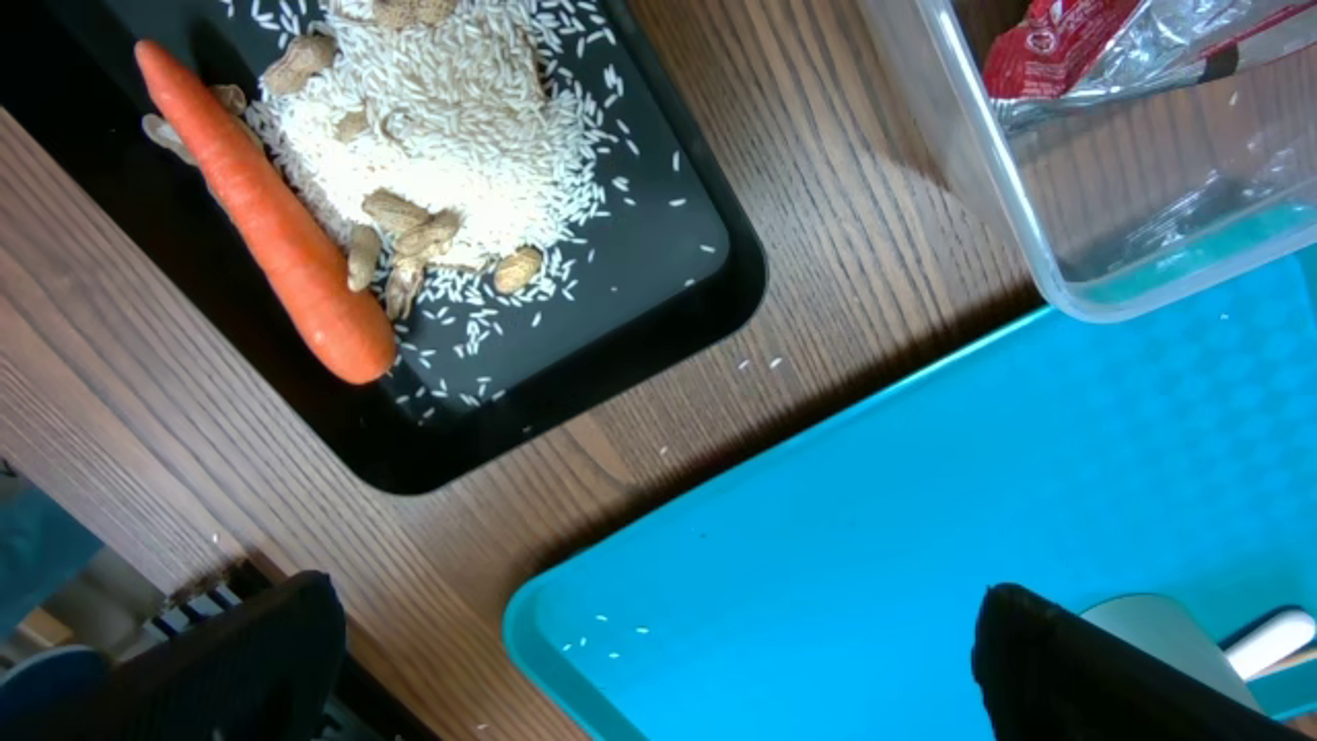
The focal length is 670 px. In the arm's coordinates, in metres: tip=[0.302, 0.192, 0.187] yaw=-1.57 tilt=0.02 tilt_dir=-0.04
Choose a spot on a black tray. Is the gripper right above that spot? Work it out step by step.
Black tray: at (665, 295)
Going straight down, the gripper lands at: (659, 251)
Offset right in the picture ≈ 0.003 m
Offset up in the picture ≈ -0.019 m
Picture right, in the arm's axes = (cos(yaw), sin(yaw)) = (cos(-1.57), sin(-1.57)) = (0.001, -1.000)
Picture up, in the arm's axes = (-sin(yaw), cos(yaw)) = (1.000, 0.001)
Move = offset right · picture right + offset up · picture up = 0.003 · (0.001, -1.000) + (-0.019) · (1.000, 0.001) = (-0.019, -0.003) m
New position = tip + move = (0.302, 0.192) + (-0.019, -0.003) = (0.283, 0.189) m
Length of the move = √((-0.019)² + (-0.003)²) = 0.019 m
Lined up (within 0.02 m)? 0.019 < 0.02, so yes
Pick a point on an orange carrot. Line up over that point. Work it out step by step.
Orange carrot: at (340, 320)
Going straight down, the gripper lands at: (659, 251)
Offset right in the picture ≈ -0.122 m
Offset up in the picture ≈ -0.022 m
Picture right, in the arm's axes = (cos(yaw), sin(yaw)) = (cos(-1.57), sin(-1.57)) = (0.001, -1.000)
Picture up, in the arm's axes = (-sin(yaw), cos(yaw)) = (1.000, 0.001)
Move = offset right · picture right + offset up · picture up = -0.122 · (0.001, -1.000) + (-0.022) · (1.000, 0.001) = (-0.022, 0.122) m
New position = tip + move = (0.302, 0.192) + (-0.022, 0.122) = (0.280, 0.314) m
Length of the move = √((-0.022)² + 0.122²) = 0.124 m
Already lined up (within 0.02 m)? 0.124 ≥ 0.02, so no
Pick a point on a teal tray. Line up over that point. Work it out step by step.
Teal tray: at (1081, 464)
Going straight down, the gripper lands at: (659, 251)
Offset right in the picture ≈ 0.200 m
Offset up in the picture ≈ -0.098 m
Picture right, in the arm's axes = (cos(yaw), sin(yaw)) = (cos(-1.57), sin(-1.57)) = (0.001, -1.000)
Picture up, in the arm's axes = (-sin(yaw), cos(yaw)) = (1.000, 0.001)
Move = offset right · picture right + offset up · picture up = 0.200 · (0.001, -1.000) + (-0.098) · (1.000, 0.001) = (-0.098, -0.200) m
New position = tip + move = (0.302, 0.192) + (-0.098, -0.200) = (0.204, -0.008) m
Length of the move = √((-0.098)² + (-0.200)²) = 0.223 m
Already lined up (within 0.02 m)? 0.223 ≥ 0.02, so no
